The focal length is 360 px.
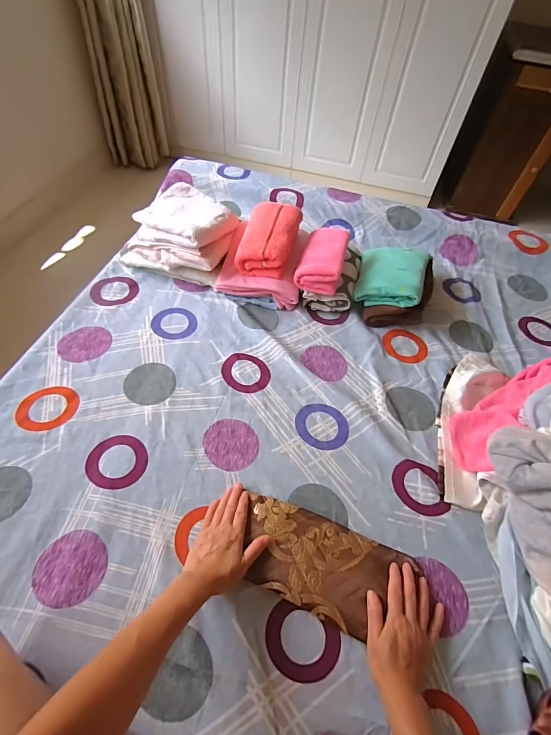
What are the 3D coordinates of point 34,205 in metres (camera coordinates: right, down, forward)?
(-1.024, -0.688, 1.535)

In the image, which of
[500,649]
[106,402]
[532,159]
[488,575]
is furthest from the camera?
[532,159]

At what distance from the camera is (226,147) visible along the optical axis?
175.0cm

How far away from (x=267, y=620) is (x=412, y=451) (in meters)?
0.348

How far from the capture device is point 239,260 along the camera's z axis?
775 mm

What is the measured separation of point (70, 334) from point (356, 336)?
58.3cm

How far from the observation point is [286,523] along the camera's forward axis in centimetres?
52.4

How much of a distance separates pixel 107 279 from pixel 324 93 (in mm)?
1294

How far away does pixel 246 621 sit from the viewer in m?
0.470

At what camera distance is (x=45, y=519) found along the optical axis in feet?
1.730

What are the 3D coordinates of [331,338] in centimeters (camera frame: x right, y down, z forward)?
(11.8, -6.2, 76.4)

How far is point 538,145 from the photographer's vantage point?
1.451 meters

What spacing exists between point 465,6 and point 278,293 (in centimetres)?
126.3

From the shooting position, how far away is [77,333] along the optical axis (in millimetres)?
728

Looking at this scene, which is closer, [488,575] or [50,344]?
[488,575]

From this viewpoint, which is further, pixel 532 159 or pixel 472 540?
pixel 532 159

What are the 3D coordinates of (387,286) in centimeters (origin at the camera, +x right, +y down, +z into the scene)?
(23.1, -16.7, 74.4)

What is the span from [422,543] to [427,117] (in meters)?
1.611

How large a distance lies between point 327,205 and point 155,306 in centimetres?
53.5

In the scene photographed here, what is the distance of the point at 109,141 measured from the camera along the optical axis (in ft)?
5.603

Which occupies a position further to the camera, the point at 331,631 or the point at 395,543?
the point at 395,543

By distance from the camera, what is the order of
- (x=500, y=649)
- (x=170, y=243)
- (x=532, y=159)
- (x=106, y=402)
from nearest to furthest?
1. (x=500, y=649)
2. (x=106, y=402)
3. (x=170, y=243)
4. (x=532, y=159)

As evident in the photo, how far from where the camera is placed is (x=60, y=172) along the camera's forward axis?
63.80 inches
